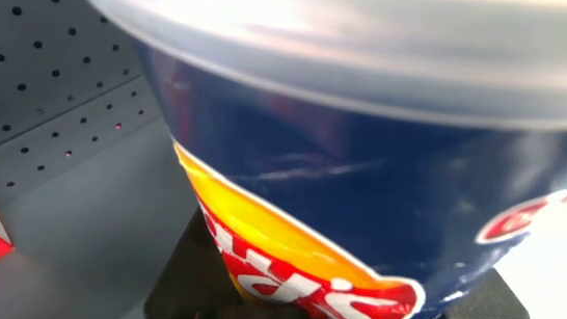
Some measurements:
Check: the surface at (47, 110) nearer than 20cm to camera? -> no
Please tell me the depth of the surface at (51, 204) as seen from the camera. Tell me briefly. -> Around 26.6cm.
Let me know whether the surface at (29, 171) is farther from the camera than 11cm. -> yes
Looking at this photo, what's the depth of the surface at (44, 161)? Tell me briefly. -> About 26.9cm.
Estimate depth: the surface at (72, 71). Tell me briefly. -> Roughly 24.8cm from the viewpoint.
